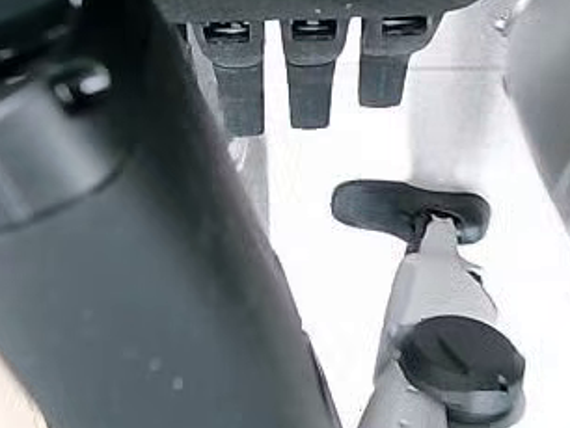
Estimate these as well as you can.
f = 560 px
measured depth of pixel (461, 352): 43.4 cm
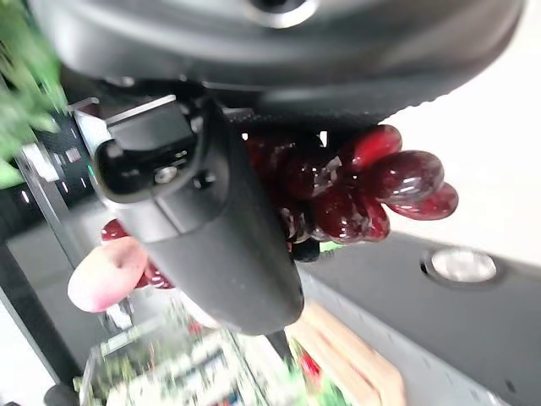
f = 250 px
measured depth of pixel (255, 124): 8.2 cm
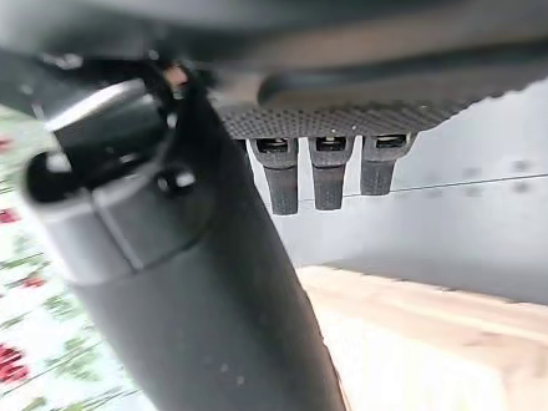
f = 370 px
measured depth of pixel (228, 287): 6.0 cm
